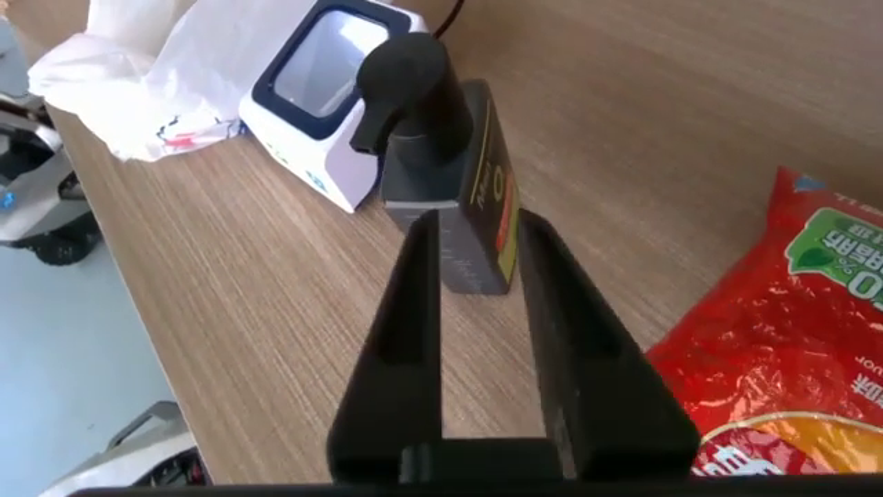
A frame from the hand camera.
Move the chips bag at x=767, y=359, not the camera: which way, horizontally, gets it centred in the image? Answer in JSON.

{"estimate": "left"}

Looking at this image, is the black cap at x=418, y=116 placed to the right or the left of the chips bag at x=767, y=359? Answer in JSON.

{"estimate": "left"}

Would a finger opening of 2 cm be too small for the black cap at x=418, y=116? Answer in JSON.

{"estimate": true}

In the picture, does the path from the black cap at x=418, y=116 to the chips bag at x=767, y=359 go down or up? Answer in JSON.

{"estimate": "down"}

